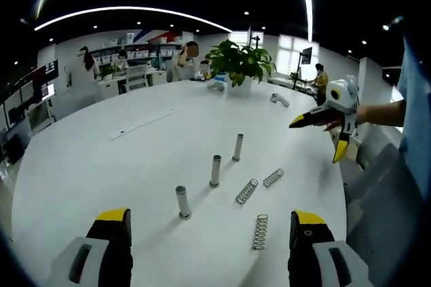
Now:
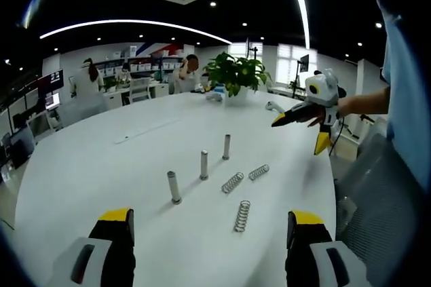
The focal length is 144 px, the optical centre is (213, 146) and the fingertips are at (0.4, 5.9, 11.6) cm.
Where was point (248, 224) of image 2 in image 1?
[266, 240]
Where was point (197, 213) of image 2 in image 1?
[210, 230]
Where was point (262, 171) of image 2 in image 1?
[276, 177]
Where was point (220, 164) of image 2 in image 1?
[231, 167]
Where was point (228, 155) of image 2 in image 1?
[239, 156]
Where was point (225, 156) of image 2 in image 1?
[236, 157]
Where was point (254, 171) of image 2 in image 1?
[268, 177]
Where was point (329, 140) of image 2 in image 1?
[346, 148]
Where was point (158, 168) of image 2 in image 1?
[160, 168]
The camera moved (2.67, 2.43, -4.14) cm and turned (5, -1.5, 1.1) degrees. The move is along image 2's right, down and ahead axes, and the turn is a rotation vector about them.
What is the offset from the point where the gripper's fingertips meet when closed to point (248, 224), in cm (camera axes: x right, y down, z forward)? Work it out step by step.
Match in image 1: (266, 240)
Lens distortion: too large to triangulate
Depth ≈ 18.0 cm
Right of the camera ≈ 5.0 cm
Down from the camera ≈ 11.2 cm
Offset = (right, down, depth) - fingertips = (5.0, 11.2, 18.0) - (0.4, 5.9, 11.6) = (4.6, 5.3, 6.4) cm
Would the fingertips close on that exact spot? no
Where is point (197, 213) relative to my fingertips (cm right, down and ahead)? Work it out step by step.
Match in image 1: (210, 230)
Lens distortion: too large to triangulate
Depth ≈ 19.7 cm
Right of the camera ≈ -2.4 cm
Down from the camera ≈ 10.0 cm
Offset = (right, down, depth) - fingertips = (-2.4, 10.0, 19.7) - (0.4, 5.9, 11.6) = (-2.8, 4.1, 8.1) cm
Would the fingertips close on that exact spot? no
